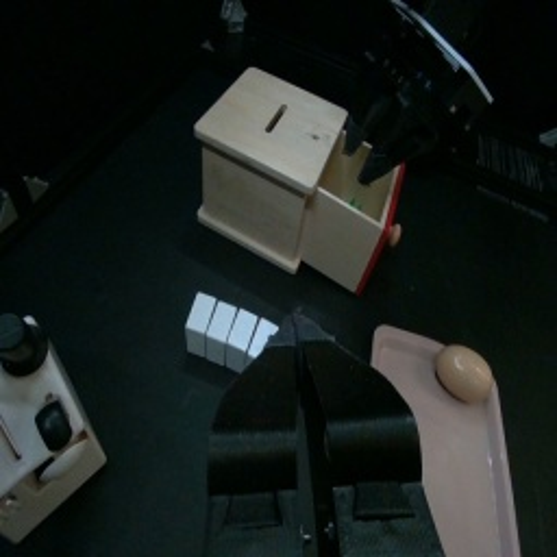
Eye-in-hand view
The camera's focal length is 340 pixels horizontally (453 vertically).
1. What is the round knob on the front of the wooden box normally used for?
Pulling the drawer open
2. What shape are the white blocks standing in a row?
They are rectangular blocks.
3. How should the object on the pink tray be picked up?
Gently, so it doesn't roll away
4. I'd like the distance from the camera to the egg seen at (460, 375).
about 36.8 centimetres
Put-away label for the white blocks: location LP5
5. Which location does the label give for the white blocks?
LP5
